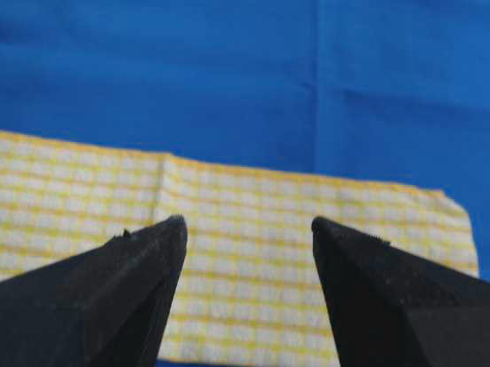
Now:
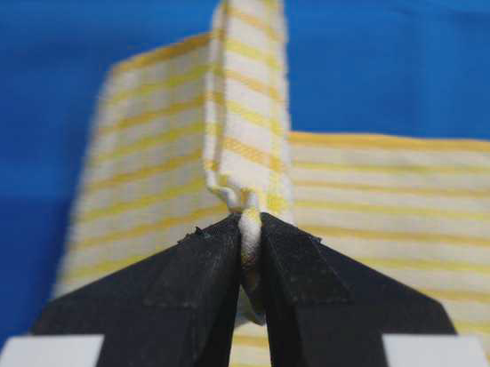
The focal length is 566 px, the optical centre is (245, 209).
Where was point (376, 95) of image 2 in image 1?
[279, 149]
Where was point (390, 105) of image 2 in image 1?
[289, 158]
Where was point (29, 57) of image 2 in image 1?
[7, 94]
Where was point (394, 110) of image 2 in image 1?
[291, 162]
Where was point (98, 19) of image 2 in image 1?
[65, 71]
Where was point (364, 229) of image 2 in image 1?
[260, 246]
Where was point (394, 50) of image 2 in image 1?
[295, 117]
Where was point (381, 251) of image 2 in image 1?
[271, 263]
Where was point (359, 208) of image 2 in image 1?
[258, 231]
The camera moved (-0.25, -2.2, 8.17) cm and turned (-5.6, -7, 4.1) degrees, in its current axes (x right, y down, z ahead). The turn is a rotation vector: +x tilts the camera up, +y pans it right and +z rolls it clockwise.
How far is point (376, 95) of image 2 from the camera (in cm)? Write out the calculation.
In image 1: (279, 149)
Lens distortion: small
Without the rotation = (279, 149) rotated by (5.6, 7, -4.1) degrees = (344, 86)
Parallax in x = 344 - 376 = -32 px
Pixels from centre = 344 - 245 = 99 px
Depth = (focal length * move right - pixels from centre * move ahead) / parallax = (566 * (-0.25) - 99 * 8.17) / (-32) = (-141.5 - 808.83) / (-32) = -950.33 / (-32) = 29.7 cm
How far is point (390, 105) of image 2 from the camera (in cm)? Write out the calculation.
In image 1: (289, 158)
Lens distortion: small
Without the rotation = (289, 158) rotated by (5.6, 7, -4.1) degrees = (355, 95)
Parallax in x = 355 - 390 = -35 px
Pixels from centre = 355 - 245 = 110 px
Depth = (focal length * move right - pixels from centre * move ahead) / parallax = (566 * (-0.25) - 110 * 8.17) / (-35) = (-141.5 - 898.7) / (-35) = -1040.2 / (-35) = 29.7 cm
